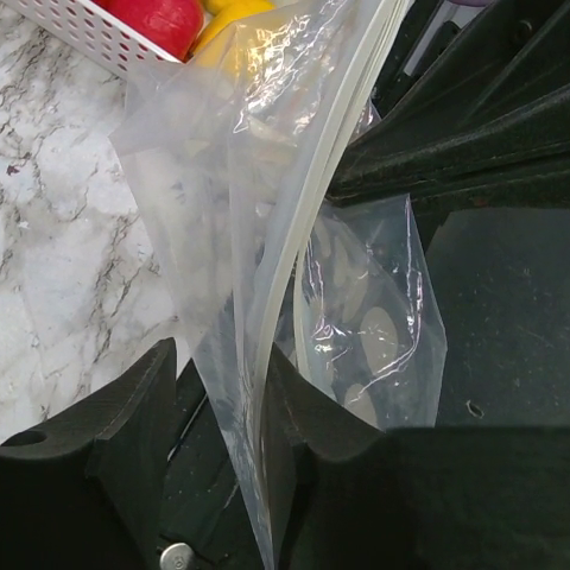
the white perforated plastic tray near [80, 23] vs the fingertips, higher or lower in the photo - higher
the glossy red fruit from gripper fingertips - 31.4cm
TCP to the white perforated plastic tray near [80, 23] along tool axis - 30.1cm
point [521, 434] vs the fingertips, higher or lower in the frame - lower
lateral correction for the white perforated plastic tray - left
